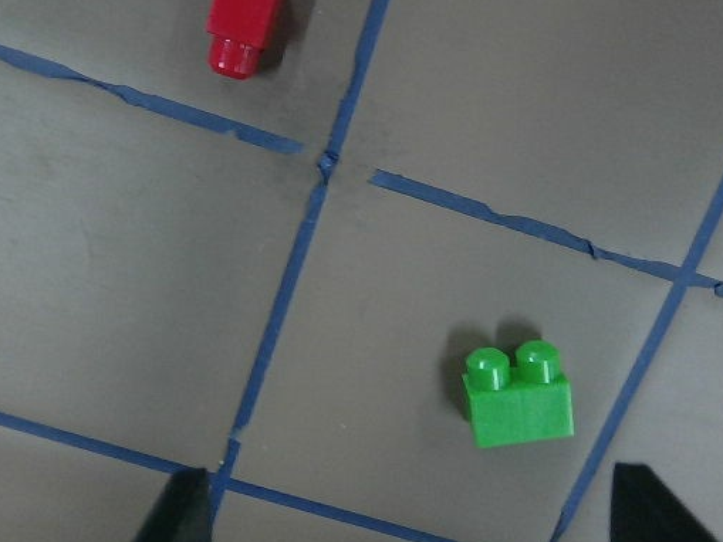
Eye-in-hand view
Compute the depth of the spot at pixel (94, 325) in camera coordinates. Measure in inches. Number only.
16.5
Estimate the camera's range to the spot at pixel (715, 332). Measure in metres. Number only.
0.421
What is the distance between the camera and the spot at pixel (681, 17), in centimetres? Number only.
35.9
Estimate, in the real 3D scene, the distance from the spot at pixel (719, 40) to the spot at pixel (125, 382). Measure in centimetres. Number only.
41.2
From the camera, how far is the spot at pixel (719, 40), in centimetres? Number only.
36.3
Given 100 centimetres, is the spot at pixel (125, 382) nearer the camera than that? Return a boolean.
True
